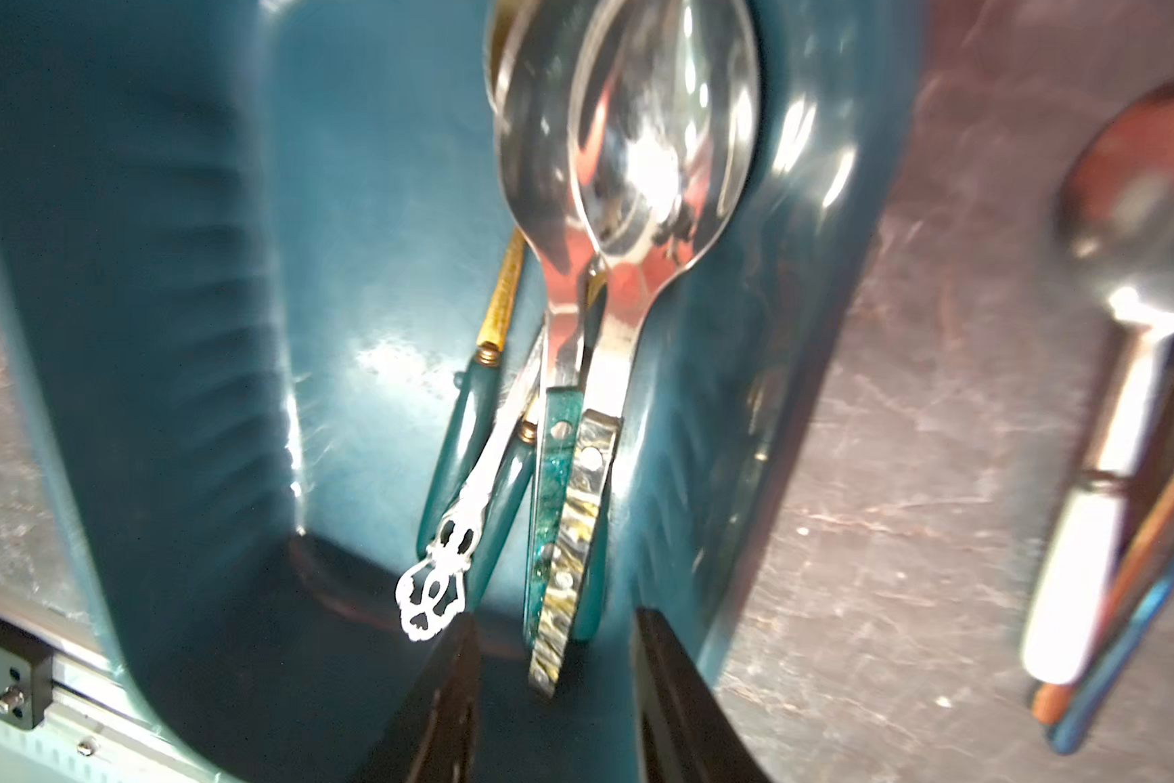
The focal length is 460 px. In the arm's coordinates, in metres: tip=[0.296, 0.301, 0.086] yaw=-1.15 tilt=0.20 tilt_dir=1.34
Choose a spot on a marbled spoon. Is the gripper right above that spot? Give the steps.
Marbled spoon: pixel (576, 530)
Where the gripper would land: (581, 498)
Error right in the image ≈ -0.002 m
Error up in the image ≈ -0.011 m
Image right, in the arm's axes = (cos(yaw), sin(yaw)) = (cos(-1.15), sin(-1.15)) = (0.408, -0.913)
Image up, in the arm's axes = (-sin(yaw), cos(yaw)) = (0.913, 0.408)
Move = error right · image right + error up · image up = -0.002 · (0.408, -0.913) + (-0.011) · (0.913, 0.408) = (-0.011, -0.003) m
Goal = tip + move = (0.296, 0.301) + (-0.011, -0.003) = (0.285, 0.298) m
Distance to move = √((-0.011)² + (-0.003)²) = 0.011 m
Lined up (within 0.02 m)? 0.011 < 0.02, so yes
